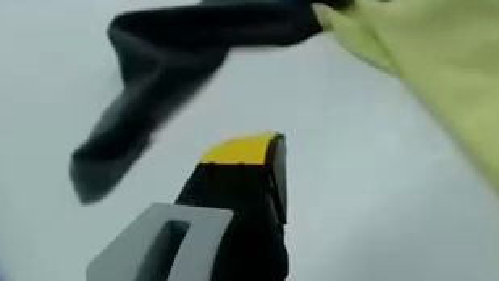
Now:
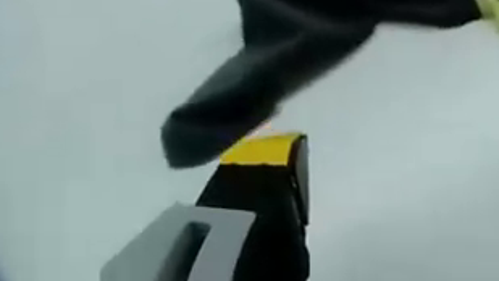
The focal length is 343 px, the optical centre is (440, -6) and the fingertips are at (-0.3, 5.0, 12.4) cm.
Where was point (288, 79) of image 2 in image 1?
[156, 112]
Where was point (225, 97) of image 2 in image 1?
[109, 135]
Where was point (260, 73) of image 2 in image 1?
[132, 110]
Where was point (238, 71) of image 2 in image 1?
[117, 111]
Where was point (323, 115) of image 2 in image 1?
[190, 140]
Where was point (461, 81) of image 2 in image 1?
[300, 94]
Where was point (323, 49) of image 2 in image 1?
[182, 80]
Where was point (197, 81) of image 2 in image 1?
[92, 123]
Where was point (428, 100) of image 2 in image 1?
[271, 116]
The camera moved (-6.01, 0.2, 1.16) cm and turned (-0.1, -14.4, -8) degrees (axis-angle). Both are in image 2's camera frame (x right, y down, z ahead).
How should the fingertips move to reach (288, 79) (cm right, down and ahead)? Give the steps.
Match in image 1: (156, 112)
Lens distortion: too large to triangulate
Depth by eye ≈ 19.7 cm
Right of the camera ≈ -9.6 cm
Down from the camera ≈ 5.4 cm
From the fingertips = (right, down, depth) - fingertips = (-9.6, 5.4, 19.7) - (-0.3, 5.0, 12.4) = (-9.3, 0.4, 7.3) cm
Between the fingers? no
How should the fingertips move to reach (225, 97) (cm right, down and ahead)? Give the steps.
Match in image 1: (109, 135)
Lens distortion: too large to triangulate
Depth by eye ≈ 16.8 cm
Right of the camera ≈ -12.8 cm
Down from the camera ≈ 6.1 cm
From the fingertips = (right, down, depth) - fingertips = (-12.8, 6.1, 16.8) - (-0.3, 5.0, 12.4) = (-12.5, 1.1, 4.4) cm
Between the fingers? no
